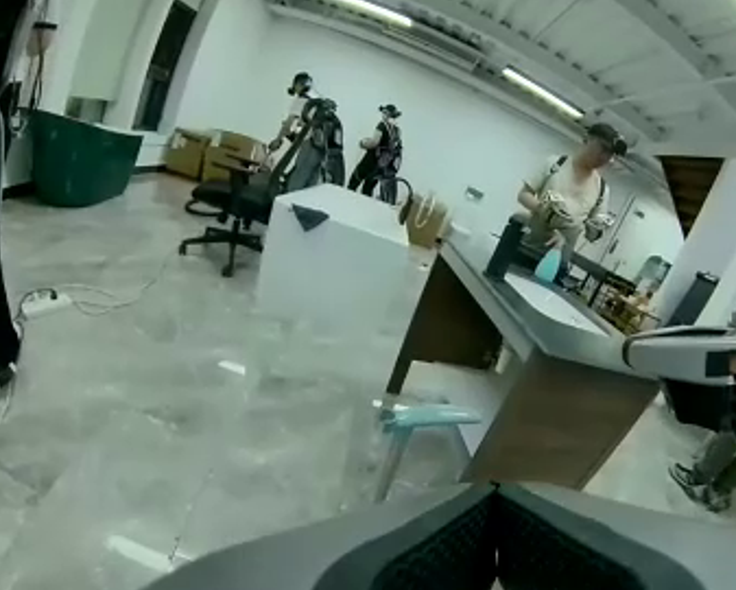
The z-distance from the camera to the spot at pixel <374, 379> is 61 in.
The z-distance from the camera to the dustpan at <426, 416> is 14 in.
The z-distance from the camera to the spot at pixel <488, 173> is 183 in.
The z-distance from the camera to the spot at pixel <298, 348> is 64 in.
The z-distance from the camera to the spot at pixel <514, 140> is 174 in.
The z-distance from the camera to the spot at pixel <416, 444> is 47 in.
